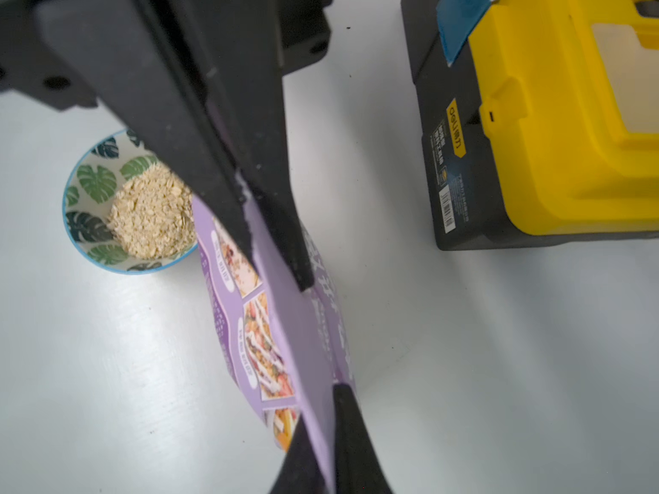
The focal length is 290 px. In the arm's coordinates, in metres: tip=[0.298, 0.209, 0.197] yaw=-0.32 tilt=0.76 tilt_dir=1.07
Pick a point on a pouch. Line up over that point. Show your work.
Pouch: at (280, 337)
Where the gripper would land: (295, 348)
Error right in the picture ≈ -0.018 m
Error up in the picture ≈ 0.018 m
Picture right, in the arm's axes = (cos(yaw), sin(yaw)) = (cos(-0.32), sin(-0.32)) = (0.949, -0.315)
Picture up, in the arm's axes = (-sin(yaw), cos(yaw)) = (0.315, 0.949)
Move = error right × picture right + error up × picture up = -0.018 × (0.949, -0.315) + 0.018 × (0.315, 0.949) = (-0.011, 0.023) m
New position = tip + move = (0.298, 0.209) + (-0.011, 0.023) = (0.287, 0.232) m
Length of the move = √((-0.011)² + 0.023²) = 0.025 m
Lined up before the move (within 0.02 m)? 0.025 ≥ 0.02, so no
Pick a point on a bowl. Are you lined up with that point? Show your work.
Bowl: at (79, 230)
Where the gripper would land: (295, 348)
Error right in the picture ≈ -0.178 m
Error up in the picture ≈ 0.085 m
Picture right, in the arm's axes = (cos(yaw), sin(yaw)) = (cos(-0.32), sin(-0.32)) = (0.949, -0.315)
Picture up, in the arm's axes = (-sin(yaw), cos(yaw)) = (0.315, 0.949)
Move = error right × picture right + error up × picture up = -0.178 × (0.949, -0.315) + 0.085 × (0.315, 0.949) = (-0.142, 0.137) m
New position = tip + move = (0.298, 0.209) + (-0.142, 0.137) = (0.156, 0.346) m
Length of the move = √((-0.142)² + 0.137²) = 0.197 m
Lined up (within 0.02 m)? 0.197 ≥ 0.02, so no
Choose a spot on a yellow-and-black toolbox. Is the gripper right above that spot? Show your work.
Yellow-and-black toolbox: at (590, 115)
Where the gripper would land: (295, 348)
Error right in the picture ≈ 0.136 m
Error up in the picture ≈ 0.120 m
Picture right, in the arm's axes = (cos(yaw), sin(yaw)) = (cos(-0.32), sin(-0.32)) = (0.949, -0.315)
Picture up, in the arm's axes = (-sin(yaw), cos(yaw)) = (0.315, 0.949)
Move = error right × picture right + error up × picture up = 0.136 × (0.949, -0.315) + 0.120 × (0.315, 0.949) = (0.167, 0.071) m
New position = tip + move = (0.298, 0.209) + (0.167, 0.071) = (0.465, 0.280) m
Length of the move = √(0.167² + 0.071²) = 0.181 m
Lined up (within 0.02 m)? 0.181 ≥ 0.02, so no
